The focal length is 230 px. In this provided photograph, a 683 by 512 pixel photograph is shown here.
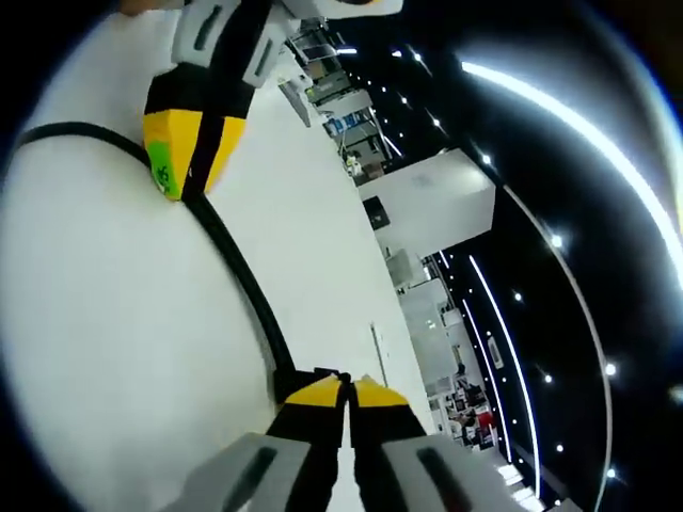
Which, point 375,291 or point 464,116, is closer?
point 375,291

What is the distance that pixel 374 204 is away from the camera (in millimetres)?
2861

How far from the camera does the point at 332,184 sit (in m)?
0.593

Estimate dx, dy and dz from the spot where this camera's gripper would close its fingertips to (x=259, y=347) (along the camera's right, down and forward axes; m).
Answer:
(-0.061, -0.011, -0.006)

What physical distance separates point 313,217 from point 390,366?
0.946 feet

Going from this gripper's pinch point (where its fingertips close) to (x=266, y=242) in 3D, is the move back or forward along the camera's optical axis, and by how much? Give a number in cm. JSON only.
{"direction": "forward", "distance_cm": 4.6}

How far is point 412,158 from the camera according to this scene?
10.958ft

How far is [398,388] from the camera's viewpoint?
1.279 feet

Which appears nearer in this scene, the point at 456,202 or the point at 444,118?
the point at 456,202

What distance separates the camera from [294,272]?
200 millimetres

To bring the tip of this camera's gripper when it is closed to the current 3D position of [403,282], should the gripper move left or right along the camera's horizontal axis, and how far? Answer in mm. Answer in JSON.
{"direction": "right", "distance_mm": 681}

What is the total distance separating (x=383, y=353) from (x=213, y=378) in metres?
0.324

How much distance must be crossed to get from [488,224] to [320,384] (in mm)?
4158

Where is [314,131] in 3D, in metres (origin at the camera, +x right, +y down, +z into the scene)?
(-0.110, -0.517, 0.708)

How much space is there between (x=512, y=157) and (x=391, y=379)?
3.390 metres

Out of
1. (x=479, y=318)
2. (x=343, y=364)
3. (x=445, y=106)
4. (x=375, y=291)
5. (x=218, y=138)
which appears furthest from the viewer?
(x=479, y=318)

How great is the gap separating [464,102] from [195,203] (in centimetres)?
401.2

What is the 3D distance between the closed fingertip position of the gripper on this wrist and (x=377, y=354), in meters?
0.236

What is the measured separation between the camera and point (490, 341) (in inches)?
199.92

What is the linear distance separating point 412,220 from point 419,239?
400 millimetres

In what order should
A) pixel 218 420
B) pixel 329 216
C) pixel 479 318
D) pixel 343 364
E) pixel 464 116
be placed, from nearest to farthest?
pixel 218 420, pixel 343 364, pixel 329 216, pixel 464 116, pixel 479 318

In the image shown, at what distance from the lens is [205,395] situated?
0.241 feet

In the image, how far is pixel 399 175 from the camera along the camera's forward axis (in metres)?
3.229

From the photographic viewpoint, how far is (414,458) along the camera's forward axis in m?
0.045

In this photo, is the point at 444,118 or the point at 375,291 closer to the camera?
the point at 375,291

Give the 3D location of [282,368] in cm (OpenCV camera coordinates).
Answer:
(-3.8, 5.9, 12.5)

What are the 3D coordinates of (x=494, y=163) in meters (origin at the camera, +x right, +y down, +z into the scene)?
(2.326, -1.674, 2.605)
